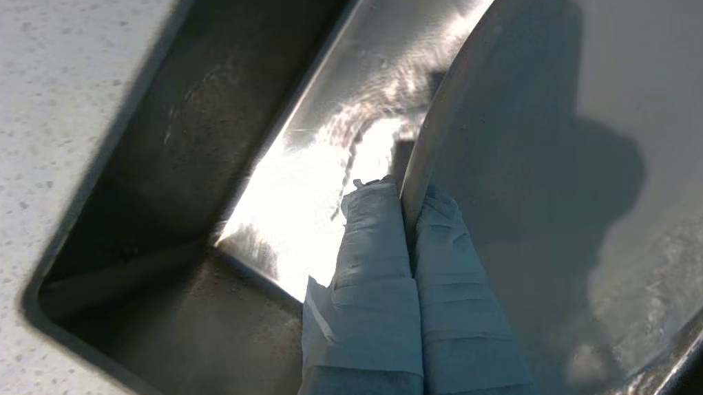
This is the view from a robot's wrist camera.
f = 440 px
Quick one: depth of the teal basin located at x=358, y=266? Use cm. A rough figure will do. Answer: Not found.
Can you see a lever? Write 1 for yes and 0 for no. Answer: 0
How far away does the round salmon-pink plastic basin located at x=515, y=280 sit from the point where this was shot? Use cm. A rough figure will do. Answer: No round salmon-pink plastic basin visible.
